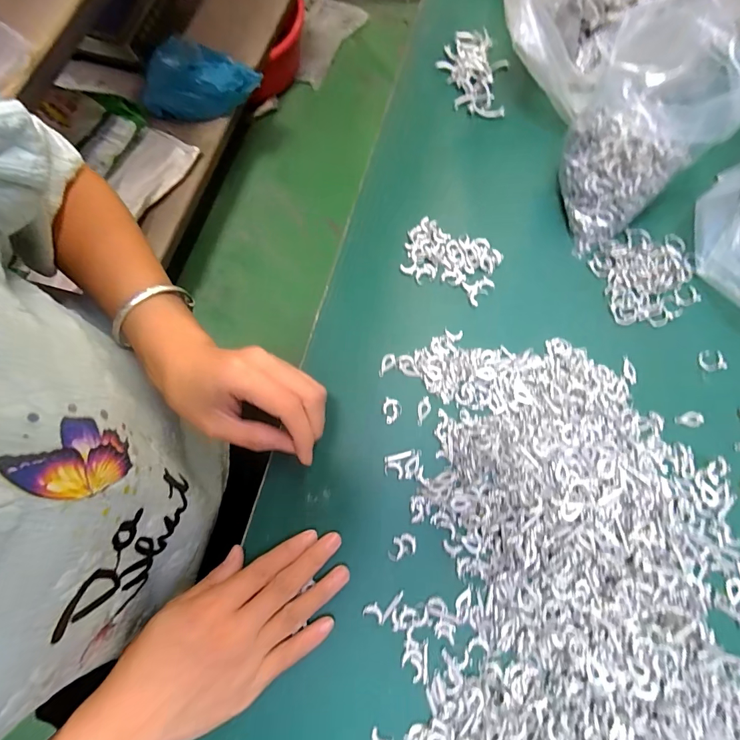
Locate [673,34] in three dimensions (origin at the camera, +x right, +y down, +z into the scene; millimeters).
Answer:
(208, -227, 276)

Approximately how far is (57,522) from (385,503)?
0.186 m

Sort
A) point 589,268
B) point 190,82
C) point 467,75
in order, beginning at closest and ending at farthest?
point 589,268 < point 467,75 < point 190,82

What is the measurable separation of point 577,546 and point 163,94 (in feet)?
4.203

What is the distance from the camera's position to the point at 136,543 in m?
0.227

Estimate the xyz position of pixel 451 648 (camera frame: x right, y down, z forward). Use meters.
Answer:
(0.054, 0.184, 0.248)

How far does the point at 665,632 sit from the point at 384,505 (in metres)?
0.190

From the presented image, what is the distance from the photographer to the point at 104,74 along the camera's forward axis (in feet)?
3.746

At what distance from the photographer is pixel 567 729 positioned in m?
0.227

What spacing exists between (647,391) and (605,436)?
66mm

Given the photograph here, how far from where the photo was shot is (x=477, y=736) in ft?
0.754

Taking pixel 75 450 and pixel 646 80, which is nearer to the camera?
pixel 75 450

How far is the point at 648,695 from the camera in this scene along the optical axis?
0.230 meters

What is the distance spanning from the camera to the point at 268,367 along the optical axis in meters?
0.245

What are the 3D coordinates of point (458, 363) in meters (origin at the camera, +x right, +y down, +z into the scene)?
(0.069, -0.003, 0.304)

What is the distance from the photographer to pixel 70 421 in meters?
0.176

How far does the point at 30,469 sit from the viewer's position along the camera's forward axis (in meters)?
0.161

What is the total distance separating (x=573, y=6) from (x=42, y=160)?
18.25 inches

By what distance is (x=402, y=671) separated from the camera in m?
0.245

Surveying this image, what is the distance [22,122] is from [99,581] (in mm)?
232

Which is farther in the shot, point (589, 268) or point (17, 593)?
point (589, 268)

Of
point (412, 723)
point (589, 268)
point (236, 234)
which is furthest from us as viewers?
point (236, 234)
